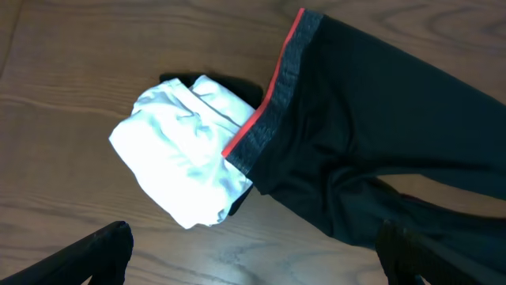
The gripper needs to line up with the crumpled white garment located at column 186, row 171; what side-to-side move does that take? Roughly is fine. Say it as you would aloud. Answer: Ten centimetres left
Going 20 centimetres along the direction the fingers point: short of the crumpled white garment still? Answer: Yes
